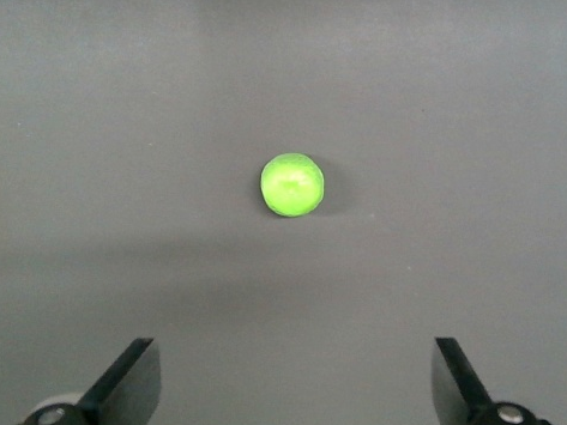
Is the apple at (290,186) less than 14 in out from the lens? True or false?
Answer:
false
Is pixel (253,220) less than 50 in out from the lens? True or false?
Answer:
true
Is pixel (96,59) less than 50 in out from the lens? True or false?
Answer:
true
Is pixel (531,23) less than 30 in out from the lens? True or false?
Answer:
true
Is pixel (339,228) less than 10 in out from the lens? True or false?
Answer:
false
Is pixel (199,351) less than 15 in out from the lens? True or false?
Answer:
false
